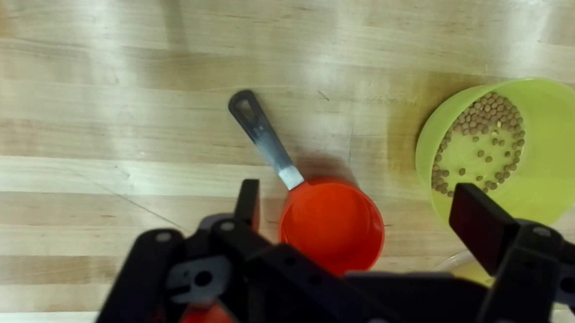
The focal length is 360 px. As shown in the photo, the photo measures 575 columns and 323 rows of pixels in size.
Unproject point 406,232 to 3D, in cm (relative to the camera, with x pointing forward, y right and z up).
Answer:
(30.1, 10.1, -6.0)

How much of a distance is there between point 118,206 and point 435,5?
0.881 ft

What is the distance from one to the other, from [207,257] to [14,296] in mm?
258

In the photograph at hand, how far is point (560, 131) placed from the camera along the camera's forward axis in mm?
254

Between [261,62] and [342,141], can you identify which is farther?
[342,141]

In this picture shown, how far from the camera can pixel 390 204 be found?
11.43 inches

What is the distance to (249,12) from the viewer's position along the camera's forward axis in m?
0.235

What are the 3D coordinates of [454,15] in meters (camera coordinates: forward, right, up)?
(0.249, 0.117, 0.103)

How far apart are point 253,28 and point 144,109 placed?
0.093 m

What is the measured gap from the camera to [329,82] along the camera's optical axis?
25.6cm

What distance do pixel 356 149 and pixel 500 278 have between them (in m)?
0.192

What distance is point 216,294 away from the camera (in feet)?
0.382

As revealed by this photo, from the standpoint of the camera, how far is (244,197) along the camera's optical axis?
13.7 centimetres

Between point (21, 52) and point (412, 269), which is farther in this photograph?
point (412, 269)

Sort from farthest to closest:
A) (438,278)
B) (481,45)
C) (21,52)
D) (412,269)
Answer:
(412,269) → (481,45) → (21,52) → (438,278)

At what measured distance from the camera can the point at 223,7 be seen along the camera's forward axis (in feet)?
0.760

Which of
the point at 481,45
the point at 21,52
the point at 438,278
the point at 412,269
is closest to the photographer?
the point at 438,278

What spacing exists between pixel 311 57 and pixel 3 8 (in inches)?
7.55

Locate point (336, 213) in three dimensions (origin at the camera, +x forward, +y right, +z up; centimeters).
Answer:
(27.9, 3.8, -4.0)

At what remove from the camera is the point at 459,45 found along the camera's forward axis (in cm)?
25.7

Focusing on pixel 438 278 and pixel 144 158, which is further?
pixel 144 158

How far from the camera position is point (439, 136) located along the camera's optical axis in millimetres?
233

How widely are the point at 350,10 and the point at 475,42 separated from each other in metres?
0.096
